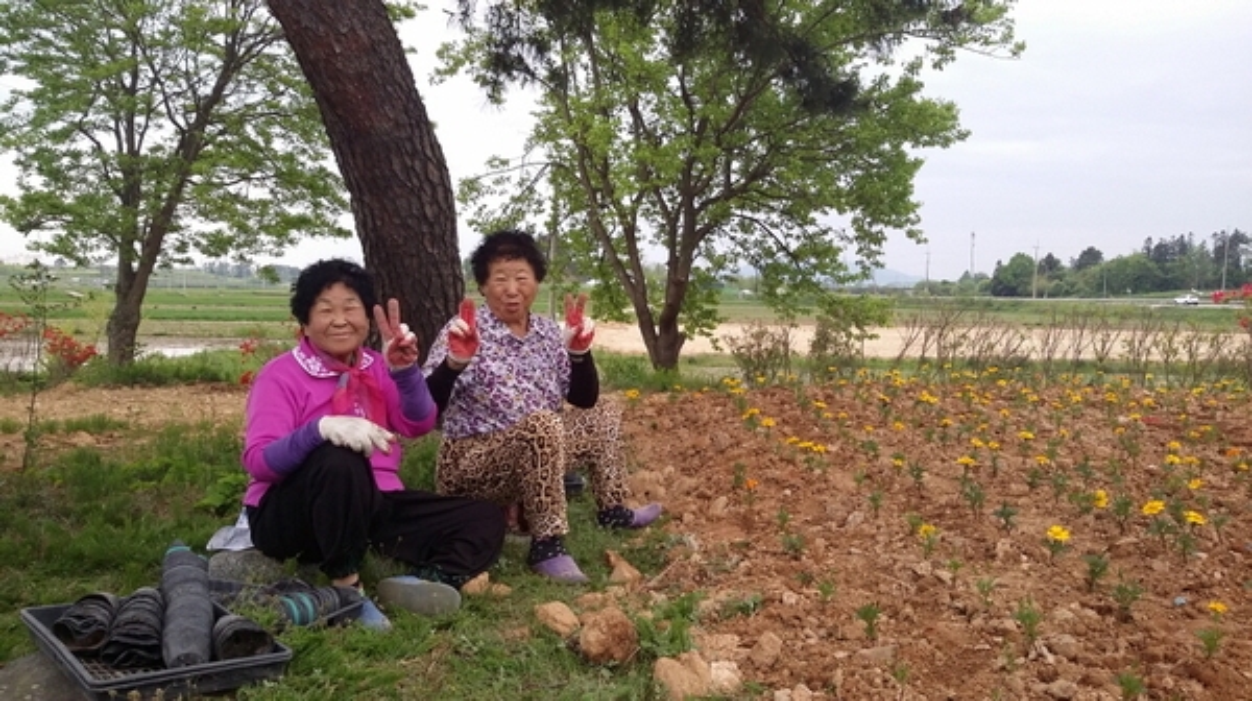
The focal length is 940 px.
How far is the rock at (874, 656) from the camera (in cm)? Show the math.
Opposite edges: (857, 655), (896, 650)
Actual size: about 9.2 cm
Size in the image = sqrt((896 - 857)^2 + (655 - 650)^2) = 39 px
Distance = focal length * actual size / size in the image = 940 * 9.2 / 39 = 221.7 cm
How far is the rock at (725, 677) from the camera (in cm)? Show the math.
Opposite edges: (725, 660), (725, 694)
Actual size: about 7.8 cm
Size in the image = 694 - 660 = 34 px
Distance = focal length * actual size / size in the image = 940 * 7.8 / 34 = 215.6 cm
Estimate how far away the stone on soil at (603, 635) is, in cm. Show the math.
Opposite edges: (576, 636), (638, 636)
Actual size: about 14.9 cm
Size in the image = 638 - 576 = 62 px
Distance = focal length * actual size / size in the image = 940 * 14.9 / 62 = 225.9 cm
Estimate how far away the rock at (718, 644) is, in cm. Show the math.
Opposite edges: (694, 642), (742, 644)
Actual size: about 11.8 cm
Size in the image = sqrt((742 - 694)^2 + (644 - 642)^2) = 48 px
Distance = focal length * actual size / size in the image = 940 * 11.8 / 48 = 231.1 cm
